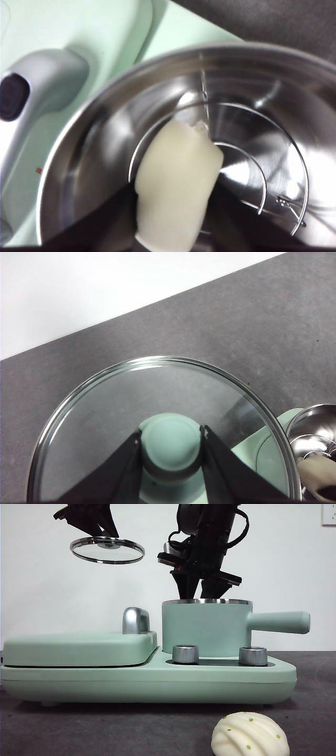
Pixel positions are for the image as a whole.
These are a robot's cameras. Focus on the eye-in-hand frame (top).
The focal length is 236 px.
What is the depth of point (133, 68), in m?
0.09
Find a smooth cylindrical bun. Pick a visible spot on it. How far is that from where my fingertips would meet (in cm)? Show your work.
Where the fingertips would meet: pixel (174, 182), depth ≈ 12.3 cm
Smooth cylindrical bun: pixel (175, 191), depth ≈ 9.2 cm
Ahead = object depth - fingertip depth = 9.2 - 12.3 = -3.1 cm
Right of the fingertips ≈ 0.0 cm
Down from the fingertips ≈ -0.4 cm
Total distance = sqrt(ahead^2 + right^2 + down^2) = sqrt((-3.1)^2 + 0.0^2 + (-0.4)^2) = 3.1 cm
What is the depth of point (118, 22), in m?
0.13
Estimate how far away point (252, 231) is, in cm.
7.2
